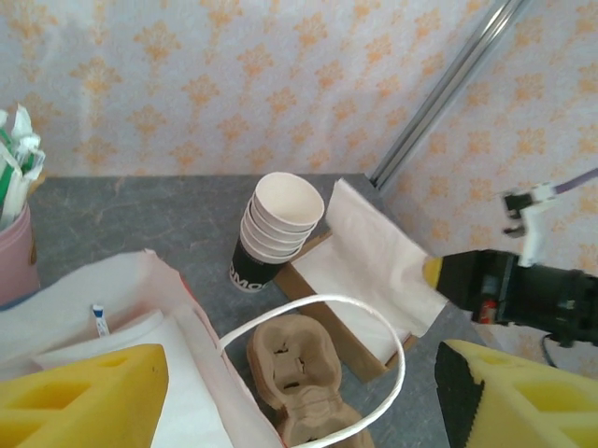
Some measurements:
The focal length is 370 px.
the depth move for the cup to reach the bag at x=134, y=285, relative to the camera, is closer
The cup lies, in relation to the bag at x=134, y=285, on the right side of it in the image.
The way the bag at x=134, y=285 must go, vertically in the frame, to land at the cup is up.
